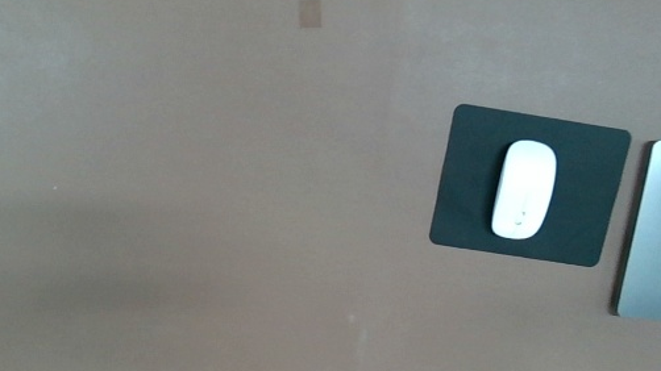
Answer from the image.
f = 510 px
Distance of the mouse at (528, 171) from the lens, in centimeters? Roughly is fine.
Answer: about 56 centimeters
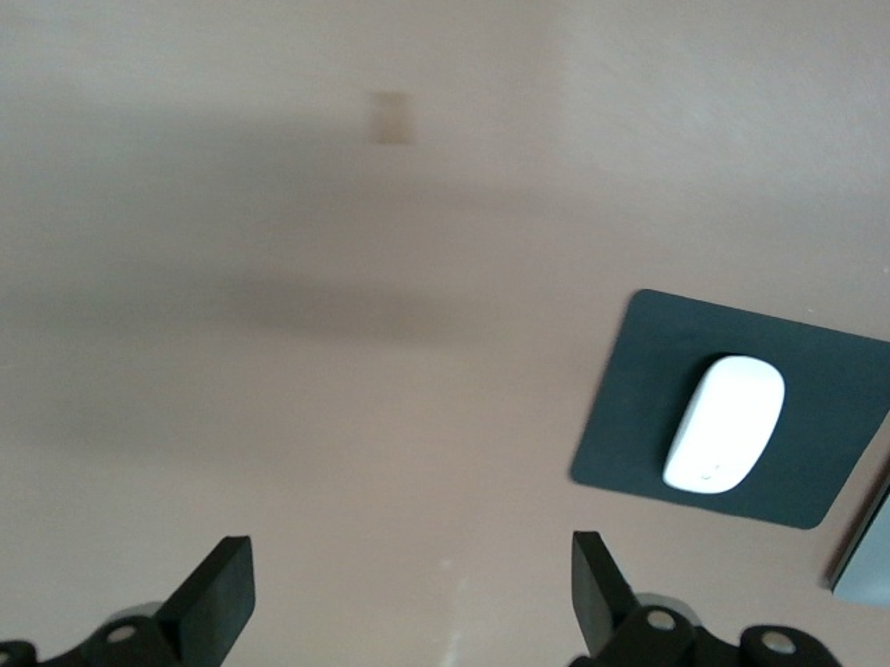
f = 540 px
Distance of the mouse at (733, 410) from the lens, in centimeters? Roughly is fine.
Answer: about 36 centimeters
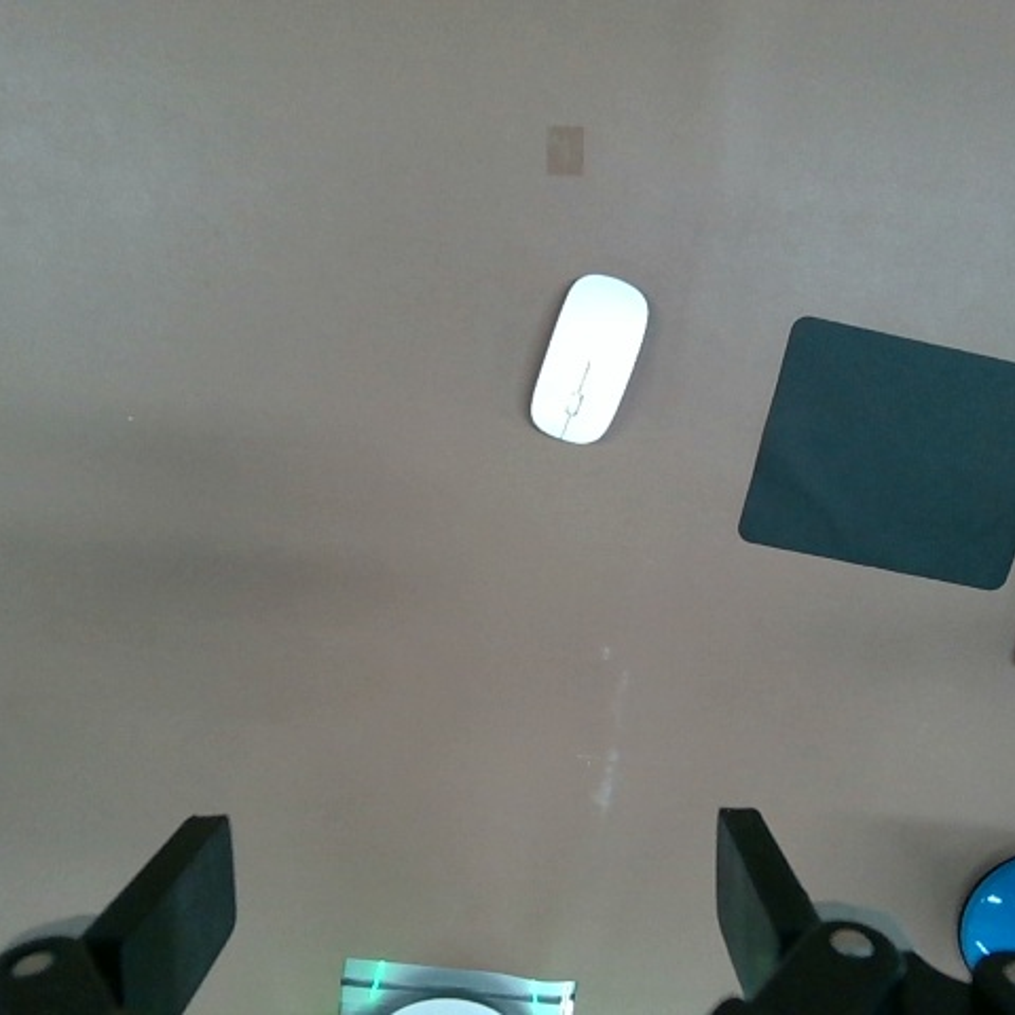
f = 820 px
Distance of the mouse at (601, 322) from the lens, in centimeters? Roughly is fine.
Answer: about 54 centimeters
